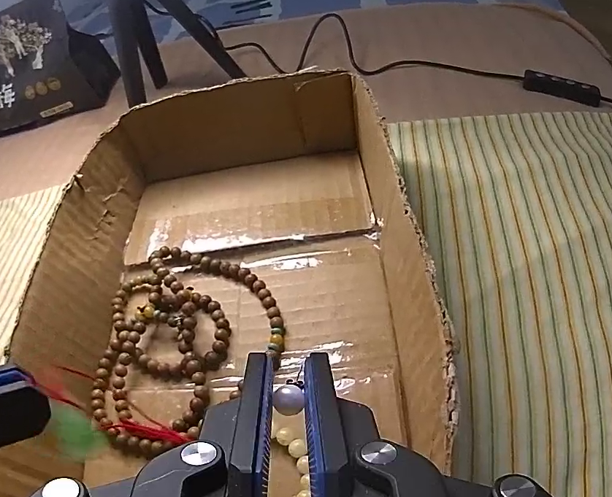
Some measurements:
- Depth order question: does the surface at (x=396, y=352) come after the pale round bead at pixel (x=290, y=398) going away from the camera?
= Yes.
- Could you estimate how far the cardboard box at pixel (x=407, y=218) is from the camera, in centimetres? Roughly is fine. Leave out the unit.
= 18
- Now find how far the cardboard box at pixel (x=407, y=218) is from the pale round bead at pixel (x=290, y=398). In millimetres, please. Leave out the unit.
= 92
